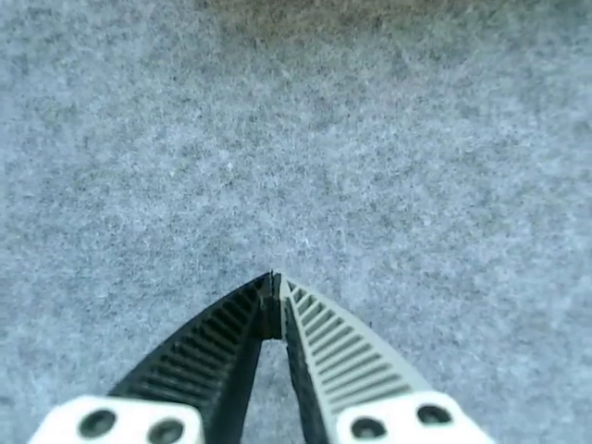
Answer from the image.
line length point (514, 360) to point (386, 426) (cm): 8
point (533, 145) range from camera (cm): 13
direct distance point (533, 145)–point (72, 240) (cm): 15
